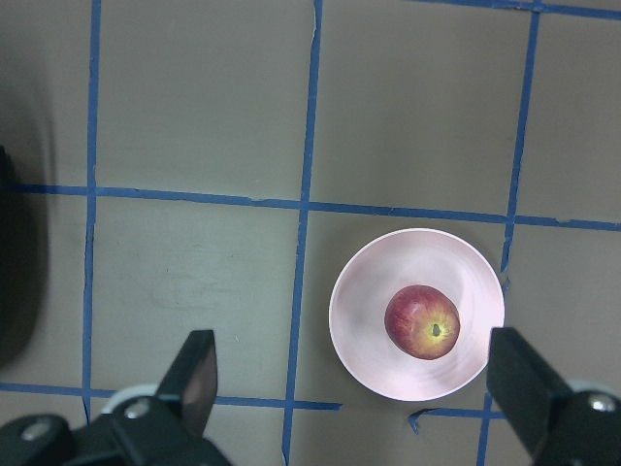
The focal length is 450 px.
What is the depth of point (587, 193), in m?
0.523
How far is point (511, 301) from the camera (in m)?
0.534
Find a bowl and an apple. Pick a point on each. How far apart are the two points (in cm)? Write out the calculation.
Bowl: pixel (412, 256), depth: about 51.9 cm
Apple: pixel (421, 317), depth: about 45.6 cm
Difference in the image plane: about 5.8 cm
Depth difference = 51.9 - 45.6 = 6.3 cm
Distance = sqrt(difference in the image plane^2 + depth difference^2) = sqrt(5.8^2 + 6.3^2) = 8.6 cm
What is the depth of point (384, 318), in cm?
50.0
